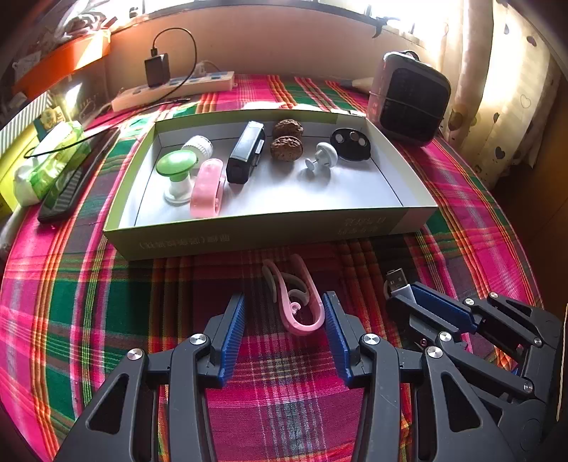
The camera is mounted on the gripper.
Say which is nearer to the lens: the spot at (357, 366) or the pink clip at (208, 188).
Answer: the spot at (357, 366)
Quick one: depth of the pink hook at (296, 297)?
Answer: 12.8 cm
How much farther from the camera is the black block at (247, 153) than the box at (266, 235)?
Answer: 3.0 cm
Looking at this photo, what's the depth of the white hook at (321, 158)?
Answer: 19.0 cm
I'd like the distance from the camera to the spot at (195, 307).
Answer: 12.0 cm
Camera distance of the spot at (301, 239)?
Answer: 14.4 cm
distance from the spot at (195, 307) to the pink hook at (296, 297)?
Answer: 6.2 cm
